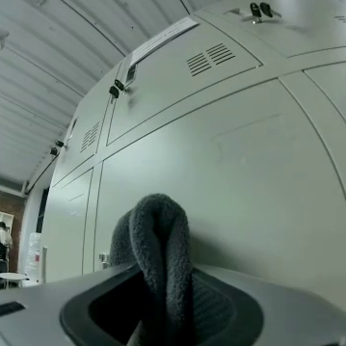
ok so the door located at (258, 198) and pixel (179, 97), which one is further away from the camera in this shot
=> pixel (179, 97)
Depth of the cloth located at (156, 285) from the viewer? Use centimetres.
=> 7.3 cm
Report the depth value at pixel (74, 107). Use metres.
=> 1.648 m
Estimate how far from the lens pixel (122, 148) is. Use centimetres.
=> 21.5 cm
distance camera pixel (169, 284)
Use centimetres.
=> 7.4 cm
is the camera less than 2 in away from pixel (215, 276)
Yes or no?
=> no
